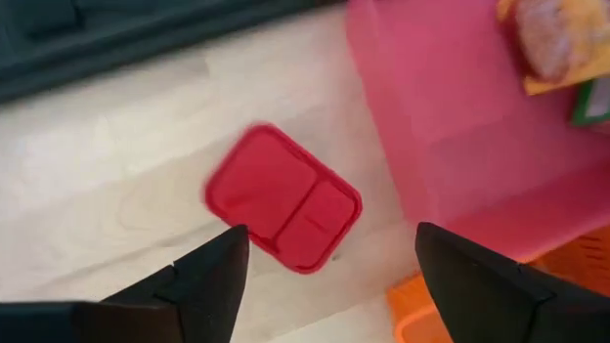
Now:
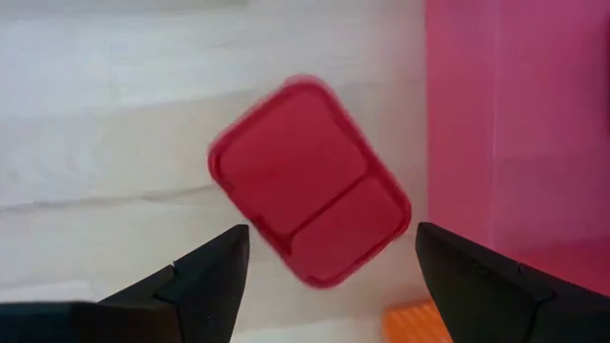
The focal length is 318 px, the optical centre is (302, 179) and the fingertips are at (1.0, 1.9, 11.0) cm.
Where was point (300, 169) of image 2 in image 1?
[270, 187]
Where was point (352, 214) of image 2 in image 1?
[317, 211]
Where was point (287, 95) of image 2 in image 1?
[247, 139]
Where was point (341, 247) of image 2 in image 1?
[316, 235]
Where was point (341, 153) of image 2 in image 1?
[295, 170]
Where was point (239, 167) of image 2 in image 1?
[227, 198]
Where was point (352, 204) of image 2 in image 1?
[315, 204]
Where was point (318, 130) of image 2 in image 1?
[274, 157]
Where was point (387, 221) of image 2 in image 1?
[344, 210]
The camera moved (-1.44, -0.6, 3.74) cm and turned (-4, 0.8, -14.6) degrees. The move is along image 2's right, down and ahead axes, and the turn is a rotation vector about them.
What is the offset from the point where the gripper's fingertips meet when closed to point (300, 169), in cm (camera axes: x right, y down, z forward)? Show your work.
Match in image 1: (270, 187)
Lens distortion: small
With the camera's turn undone = (270, 187) rotated by (4, -0.8, 14.6) degrees = (267, 156)
Disparity in x = 267 - 300 = -33 px
Pixels from centre = 267 - 302 = -35 px
Depth = (focal length × move right - pixels from centre × move ahead) / disparity = (318 × (-1.44) - (-35) × 3.74) / (-33) = (-457.92 - (-130.9)) / (-33) = -327.02 / (-33) = 9.9 cm
Right of the camera = (x - centre x) × depth / focal length = (300 - 302) × 9.9 / 318 = -0.1 cm
Down from the camera = (y - centre y) × depth / focal length = (169 - 179) × 9.9 / 318 = -0.3 cm
From the fingertips = (right, down, depth) - fingertips = (-0.1, -0.3, 9.9) - (1.0, 1.9, 11.0) = (-1.1, -2.2, -1.1) cm
Is that point where the fingertips would close? no
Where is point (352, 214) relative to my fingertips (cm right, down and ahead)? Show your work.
Match in image 1: (317, 211)
Lens distortion: small
With the camera's turn undone = (317, 211) rotated by (4, -0.8, 14.6) degrees = (307, 191)
Disparity in x = 307 - 352 = -45 px
Pixels from centre = 307 - 302 = 5 px
Depth = (focal length × move right - pixels from centre × move ahead) / disparity = (318 × (-1.44) - 5 × 3.74) / (-45) = (-457.92 - 18.7) / (-45) = -476.62 / (-45) = 10.6 cm
Right of the camera = (x - centre x) × depth / focal length = (352 - 302) × 10.6 / 318 = 1.7 cm
Down from the camera = (y - centre y) × depth / focal length = (214 - 179) × 10.6 / 318 = 1.2 cm
From the fingertips = (right, down, depth) - fingertips = (1.7, 1.2, 10.6) - (1.0, 1.9, 11.0) = (0.7, -0.7, -0.4) cm
Is that point where the fingertips would close? yes
